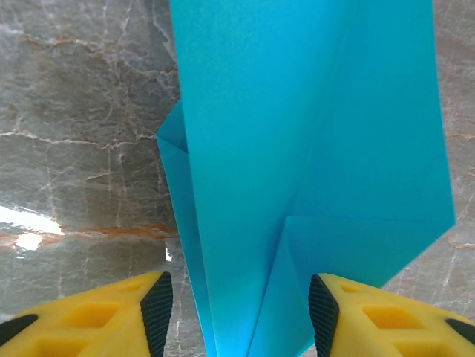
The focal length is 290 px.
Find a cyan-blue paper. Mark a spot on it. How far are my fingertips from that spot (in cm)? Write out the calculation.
Where the fingertips would meet: at (241, 285), depth ≈ 9.3 cm
Cyan-blue paper: at (297, 149), depth ≈ 10.0 cm
Ahead = object depth - fingertip depth = 10.0 - 9.3 = 0.7 cm
Right of the fingertips ≈ 1.9 cm
Down from the fingertips ≈ -4.4 cm
Total distance = √(ahead² + right² + down²) = √(0.7² + 1.9² + (-4.4)²) = 4.8 cm
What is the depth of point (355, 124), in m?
0.10
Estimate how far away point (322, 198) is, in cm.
10.5
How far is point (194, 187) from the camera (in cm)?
8.6
